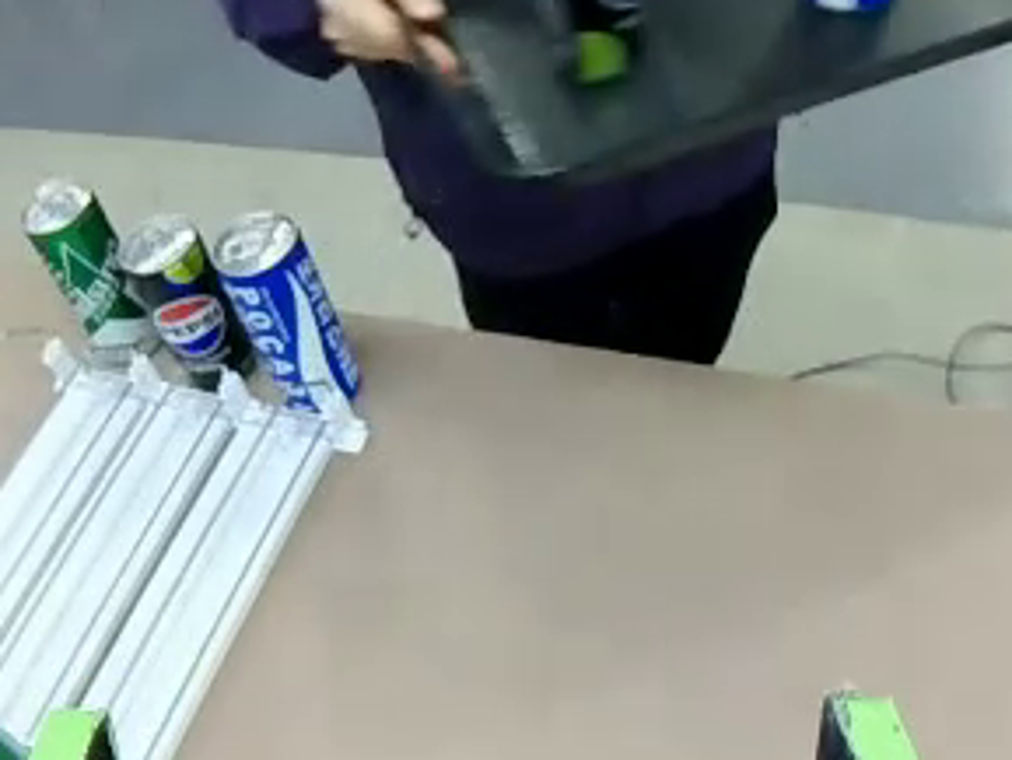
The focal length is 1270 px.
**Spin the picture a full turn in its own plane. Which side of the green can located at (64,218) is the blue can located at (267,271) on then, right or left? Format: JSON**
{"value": "right"}

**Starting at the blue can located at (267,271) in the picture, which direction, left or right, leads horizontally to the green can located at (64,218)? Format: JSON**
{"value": "left"}

